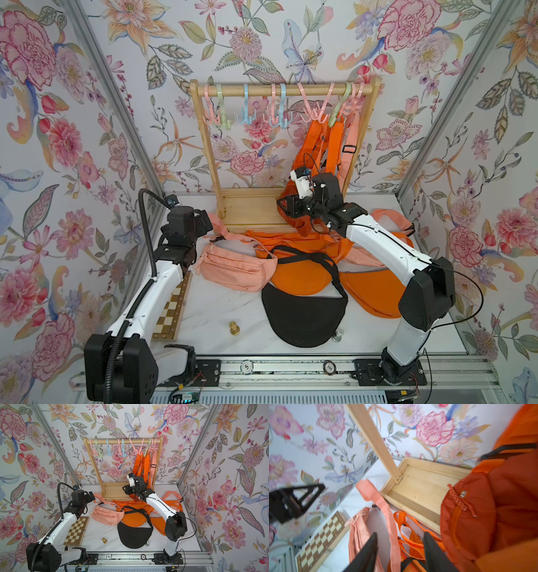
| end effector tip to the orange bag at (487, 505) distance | 25.2 centimetres |
